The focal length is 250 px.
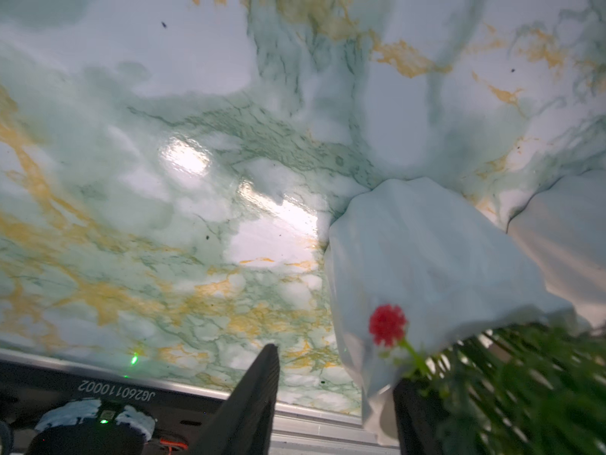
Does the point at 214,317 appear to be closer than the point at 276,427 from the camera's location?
Yes

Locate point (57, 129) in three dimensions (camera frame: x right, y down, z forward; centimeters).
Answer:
(-9.8, -3.7, 11.1)

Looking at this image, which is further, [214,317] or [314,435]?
[314,435]

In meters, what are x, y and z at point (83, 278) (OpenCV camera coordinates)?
(-0.116, 0.025, 0.151)

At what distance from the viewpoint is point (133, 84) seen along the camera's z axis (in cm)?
10.4

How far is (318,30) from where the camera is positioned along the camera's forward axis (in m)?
0.097

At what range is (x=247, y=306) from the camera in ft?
0.562

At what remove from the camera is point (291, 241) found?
0.485ft

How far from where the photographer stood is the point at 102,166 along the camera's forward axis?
12.0 cm

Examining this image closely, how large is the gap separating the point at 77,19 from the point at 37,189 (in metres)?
0.071

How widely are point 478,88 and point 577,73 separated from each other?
5.4 centimetres

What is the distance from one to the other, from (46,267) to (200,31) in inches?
5.33

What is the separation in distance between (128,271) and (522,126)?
22.4 centimetres

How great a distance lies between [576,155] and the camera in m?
0.132

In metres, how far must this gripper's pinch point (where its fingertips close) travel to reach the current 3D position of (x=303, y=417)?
0.202

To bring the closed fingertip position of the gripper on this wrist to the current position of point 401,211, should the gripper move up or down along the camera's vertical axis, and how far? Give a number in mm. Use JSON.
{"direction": "up", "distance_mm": 53}

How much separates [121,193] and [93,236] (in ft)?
0.095

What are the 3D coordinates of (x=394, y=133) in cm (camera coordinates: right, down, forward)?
(4.6, -4.4, 11.9)

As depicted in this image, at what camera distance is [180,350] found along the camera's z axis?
188 mm

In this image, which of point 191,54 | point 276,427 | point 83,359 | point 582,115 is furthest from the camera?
point 276,427

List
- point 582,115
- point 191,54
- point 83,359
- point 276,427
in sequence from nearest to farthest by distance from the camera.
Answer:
point 191,54, point 582,115, point 83,359, point 276,427

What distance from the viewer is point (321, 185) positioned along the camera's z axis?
13.1 cm

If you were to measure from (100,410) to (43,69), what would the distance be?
19.2 centimetres

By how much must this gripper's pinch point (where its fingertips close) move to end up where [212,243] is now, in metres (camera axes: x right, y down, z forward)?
(-0.059, -0.038, 0.048)

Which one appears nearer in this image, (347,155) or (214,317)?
(347,155)

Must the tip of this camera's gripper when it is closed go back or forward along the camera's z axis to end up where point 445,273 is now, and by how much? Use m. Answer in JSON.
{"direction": "back", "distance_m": 0.019}

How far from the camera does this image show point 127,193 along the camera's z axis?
12.7cm
